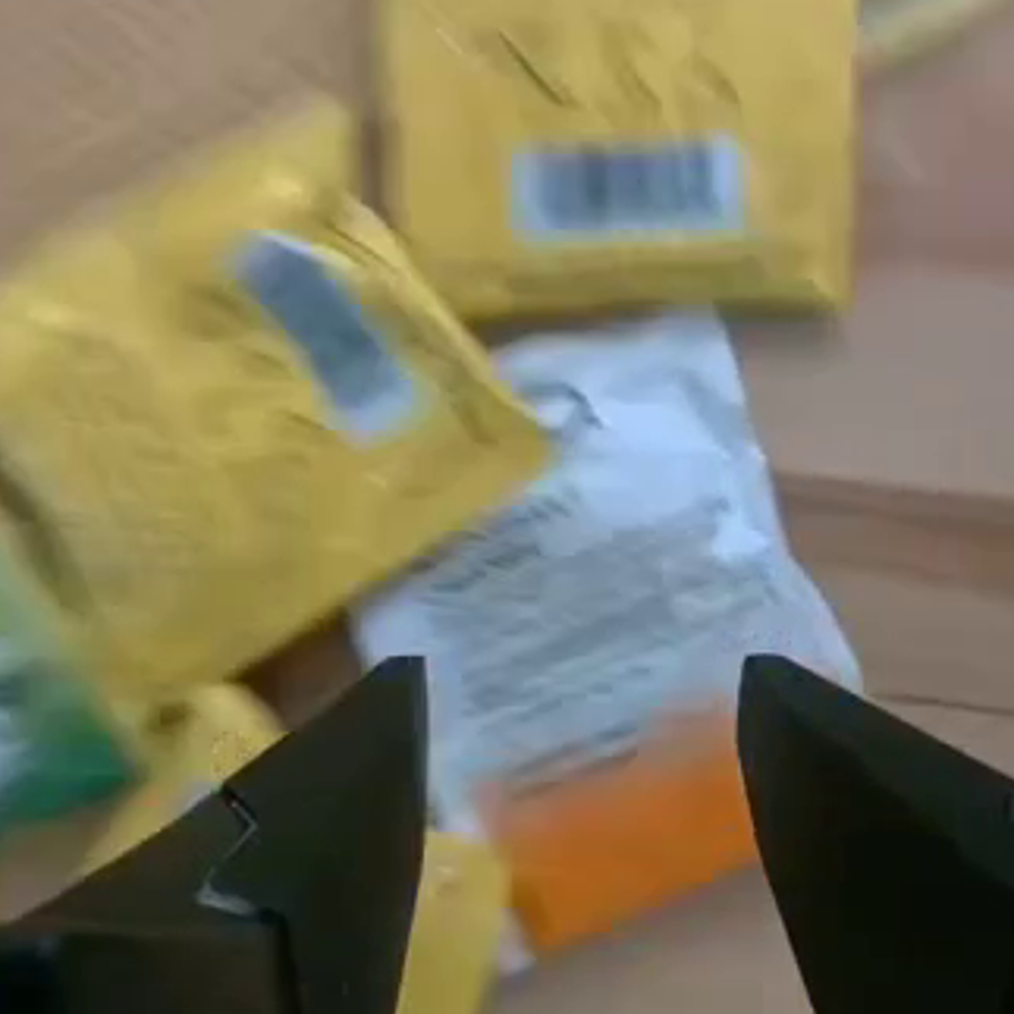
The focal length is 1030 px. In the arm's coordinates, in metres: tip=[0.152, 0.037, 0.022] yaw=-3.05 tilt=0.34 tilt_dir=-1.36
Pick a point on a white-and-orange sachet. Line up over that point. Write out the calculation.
White-and-orange sachet: pixel (604, 657)
Spot straight below the gripper: (590, 660)
Offset right in the picture: about 0.002 m
Offset up in the picture: about 0.001 m
Picture right, in the arm's axes = (cos(yaw), sin(yaw)) = (cos(-3.05), sin(-3.05)) = (-0.996, -0.091)
Picture up, in the arm's axes = (-sin(yaw), cos(yaw)) = (0.091, -0.996)
Move = offset right * picture right + offset up * picture up = 0.002 * (-0.996, -0.091) + 0.001 * (0.091, -0.996) = (-0.002, -0.001) m
Target = tip + move = (0.152, 0.037) + (-0.002, -0.001) = (0.150, 0.036) m
Length of the move = sqrt((-0.002)^2 + (-0.001)^2) = 0.002 m
Lined up to begin with (within 0.02 m)? 0.002 < 0.02, so yes
